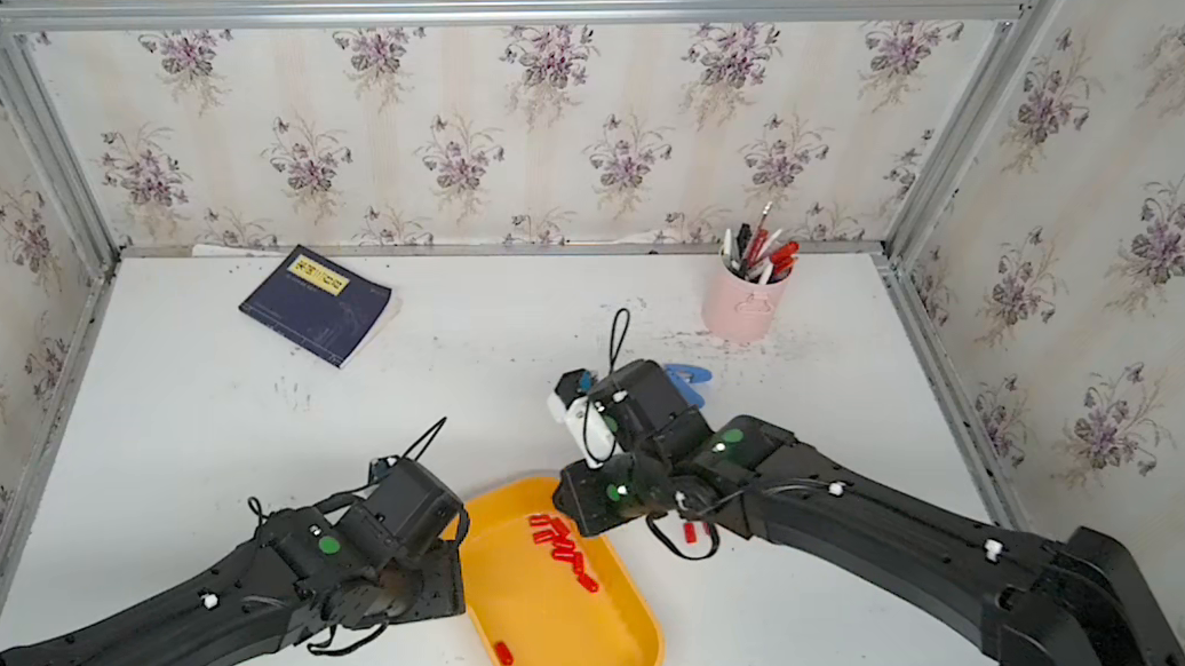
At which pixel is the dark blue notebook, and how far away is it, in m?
(335, 311), 1.141 m
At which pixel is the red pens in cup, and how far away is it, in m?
(757, 252), 1.086 m
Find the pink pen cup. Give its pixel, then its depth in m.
(736, 312), 1.076 m
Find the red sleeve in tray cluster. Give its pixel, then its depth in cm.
(548, 530), 94.4 cm
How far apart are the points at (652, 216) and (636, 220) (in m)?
0.024
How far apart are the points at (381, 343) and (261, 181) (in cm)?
28.9
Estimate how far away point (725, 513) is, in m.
0.613
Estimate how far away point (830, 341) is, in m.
1.125
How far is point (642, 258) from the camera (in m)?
1.244
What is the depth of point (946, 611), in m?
0.493
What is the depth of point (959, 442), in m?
1.050
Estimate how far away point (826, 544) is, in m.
0.553
